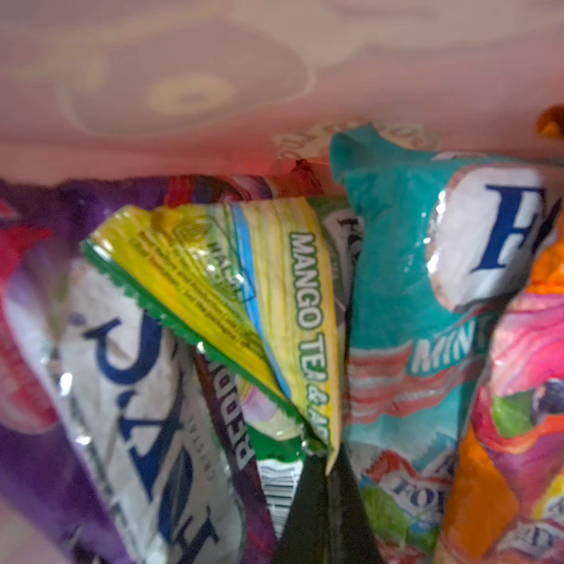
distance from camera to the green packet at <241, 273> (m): 0.072
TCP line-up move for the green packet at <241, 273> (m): 0.020 left; 0.057 up
